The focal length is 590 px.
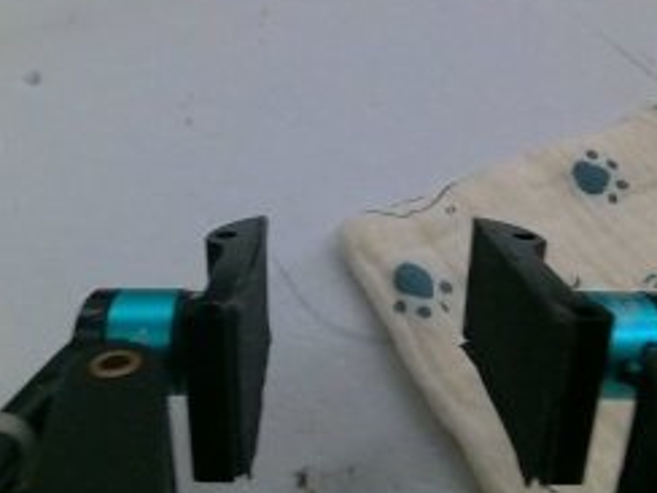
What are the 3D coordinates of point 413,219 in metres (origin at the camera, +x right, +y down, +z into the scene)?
(0.023, -0.007, 0.159)

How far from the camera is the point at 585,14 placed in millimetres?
219

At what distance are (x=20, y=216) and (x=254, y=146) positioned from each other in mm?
68

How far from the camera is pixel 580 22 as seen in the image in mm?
216

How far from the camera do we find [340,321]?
0.461 feet

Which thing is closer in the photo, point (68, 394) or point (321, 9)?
point (68, 394)

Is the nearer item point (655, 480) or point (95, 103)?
point (655, 480)

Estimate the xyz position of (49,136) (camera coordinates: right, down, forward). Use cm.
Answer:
(-8.5, -3.4, 17.5)

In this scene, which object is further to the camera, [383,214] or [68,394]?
[383,214]

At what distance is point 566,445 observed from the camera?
73 millimetres

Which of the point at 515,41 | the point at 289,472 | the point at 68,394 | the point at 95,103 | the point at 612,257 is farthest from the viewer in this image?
the point at 515,41

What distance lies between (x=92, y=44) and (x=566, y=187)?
16.4 centimetres

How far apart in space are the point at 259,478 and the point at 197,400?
53 millimetres

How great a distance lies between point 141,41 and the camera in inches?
7.99

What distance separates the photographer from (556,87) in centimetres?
19.3

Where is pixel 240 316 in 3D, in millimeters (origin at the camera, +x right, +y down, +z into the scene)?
(-11, 9, 74)

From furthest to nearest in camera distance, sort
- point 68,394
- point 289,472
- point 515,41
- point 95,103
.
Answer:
point 515,41, point 95,103, point 289,472, point 68,394

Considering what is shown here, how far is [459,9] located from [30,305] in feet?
0.582

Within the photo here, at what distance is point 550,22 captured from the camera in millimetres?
215

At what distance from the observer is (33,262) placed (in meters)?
0.148

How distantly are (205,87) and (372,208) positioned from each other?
7.3 cm

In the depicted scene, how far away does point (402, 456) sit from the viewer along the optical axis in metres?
0.122

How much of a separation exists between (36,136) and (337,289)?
0.105 m
